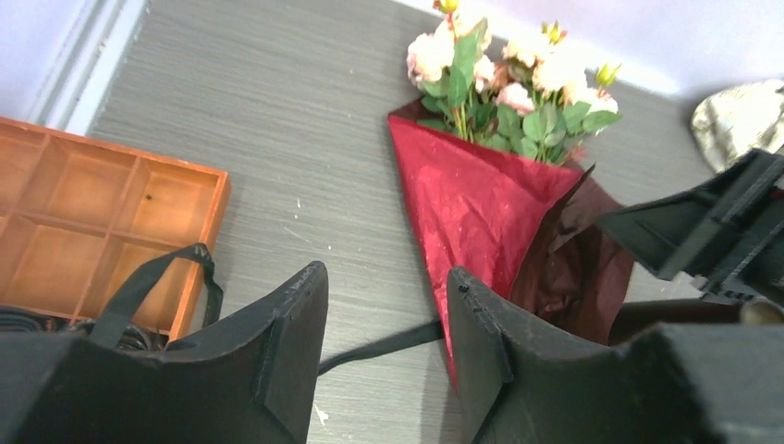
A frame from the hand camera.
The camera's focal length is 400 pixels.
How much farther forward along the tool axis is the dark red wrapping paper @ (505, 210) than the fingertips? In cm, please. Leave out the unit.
24.4
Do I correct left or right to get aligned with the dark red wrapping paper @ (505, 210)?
right
